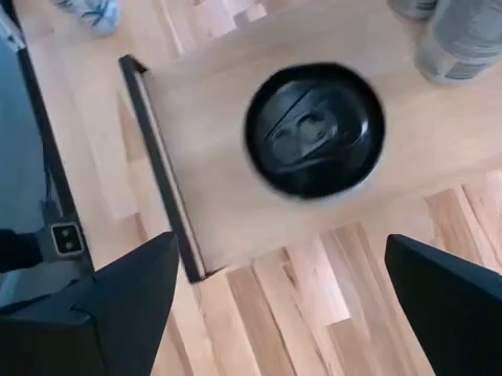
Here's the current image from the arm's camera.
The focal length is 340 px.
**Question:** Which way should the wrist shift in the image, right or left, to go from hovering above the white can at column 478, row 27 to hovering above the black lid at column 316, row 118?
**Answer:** left

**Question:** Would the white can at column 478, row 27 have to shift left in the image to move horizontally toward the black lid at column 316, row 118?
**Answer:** yes

